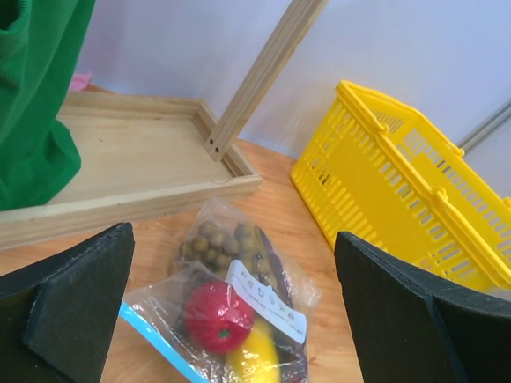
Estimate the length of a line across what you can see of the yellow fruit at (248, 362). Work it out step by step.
Actual span ≈ 5.5 cm
Opposite edges: (230, 365), (278, 359)
Span in pixels = √((278 - 230)² + (365 - 359)²) = 48 px
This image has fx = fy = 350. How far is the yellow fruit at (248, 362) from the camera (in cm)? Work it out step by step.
Distance = focal length · actual span / span in pixels = 350 · 5.5 / 48 = 40.1 cm
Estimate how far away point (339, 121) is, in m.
0.665
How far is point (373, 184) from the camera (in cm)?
60.4
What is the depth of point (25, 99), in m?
0.330
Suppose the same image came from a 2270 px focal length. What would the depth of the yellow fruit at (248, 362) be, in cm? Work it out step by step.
Distance = focal length · actual span / span in pixels = 2270 · 5.5 / 48 = 260.1 cm
